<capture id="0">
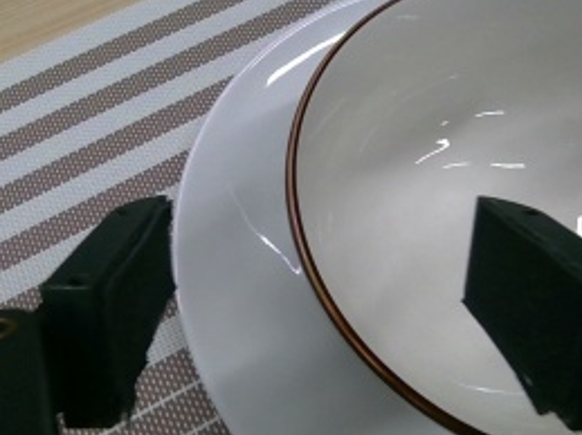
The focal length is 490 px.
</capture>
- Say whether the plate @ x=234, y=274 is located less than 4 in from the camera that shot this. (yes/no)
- No
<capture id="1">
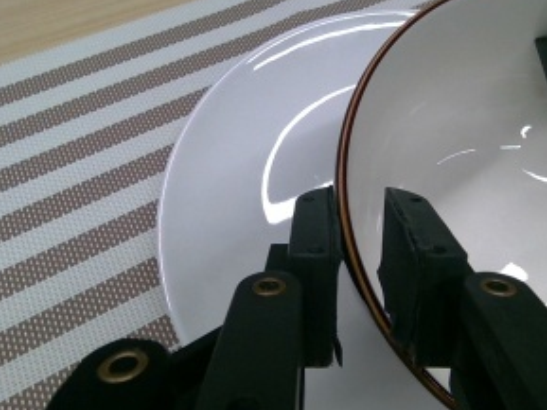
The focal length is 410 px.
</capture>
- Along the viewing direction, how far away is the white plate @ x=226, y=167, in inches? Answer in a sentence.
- The white plate @ x=226, y=167 sits about 7 in away.
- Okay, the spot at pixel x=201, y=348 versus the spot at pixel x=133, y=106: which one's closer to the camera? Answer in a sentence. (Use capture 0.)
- The spot at pixel x=201, y=348 is the nearer one.
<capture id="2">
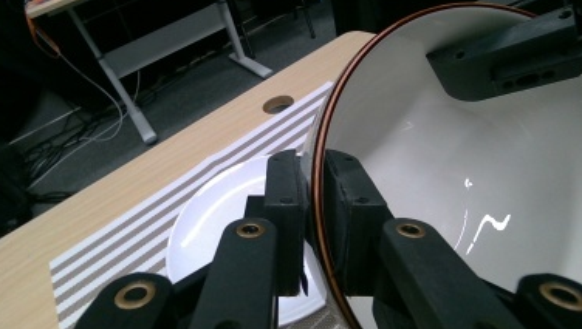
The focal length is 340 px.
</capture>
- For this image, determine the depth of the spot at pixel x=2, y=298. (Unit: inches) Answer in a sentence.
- I'd estimate 14 in.
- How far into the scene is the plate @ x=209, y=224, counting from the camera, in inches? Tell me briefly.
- Depth: 14 in.
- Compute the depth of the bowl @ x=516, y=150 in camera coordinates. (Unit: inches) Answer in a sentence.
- That's 6 in.
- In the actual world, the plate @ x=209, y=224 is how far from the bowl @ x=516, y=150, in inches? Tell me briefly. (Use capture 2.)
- Best guess: 11 in.
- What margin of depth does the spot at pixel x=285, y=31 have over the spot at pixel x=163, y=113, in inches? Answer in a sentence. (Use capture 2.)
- The gap is 20 in.
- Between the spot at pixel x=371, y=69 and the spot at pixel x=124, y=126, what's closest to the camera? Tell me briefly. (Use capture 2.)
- Closer: the spot at pixel x=371, y=69
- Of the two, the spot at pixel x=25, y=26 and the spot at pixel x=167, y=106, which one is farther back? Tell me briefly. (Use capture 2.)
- Looks like the spot at pixel x=167, y=106.
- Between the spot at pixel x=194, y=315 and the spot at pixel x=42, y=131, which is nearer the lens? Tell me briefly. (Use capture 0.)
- Closer: the spot at pixel x=194, y=315
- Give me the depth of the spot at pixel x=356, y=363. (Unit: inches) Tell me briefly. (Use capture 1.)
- 5 in, roughly.
